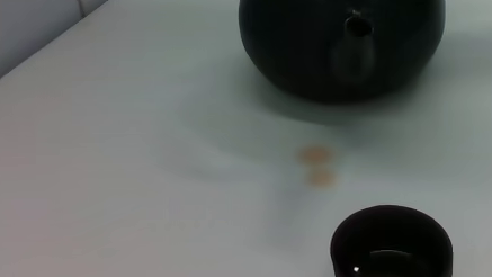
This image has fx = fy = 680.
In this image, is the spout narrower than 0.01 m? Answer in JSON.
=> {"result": false}
